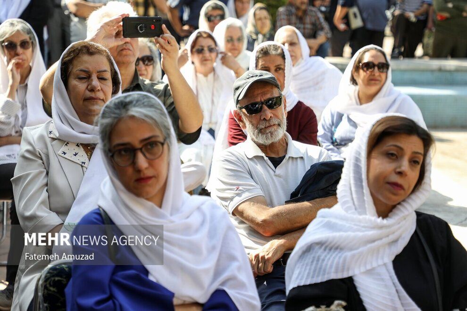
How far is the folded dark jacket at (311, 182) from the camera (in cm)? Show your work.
Edge pixels: (285, 202), (343, 161)
Real size ≈ 36.5 cm
Size in the image = √((343 − 285)² + (202 − 161)²) = 71 px
Focal length ≈ 620 px
Depth = focal length × real size / size in the image = 620 × 36.5 / 71 = 318.7 cm
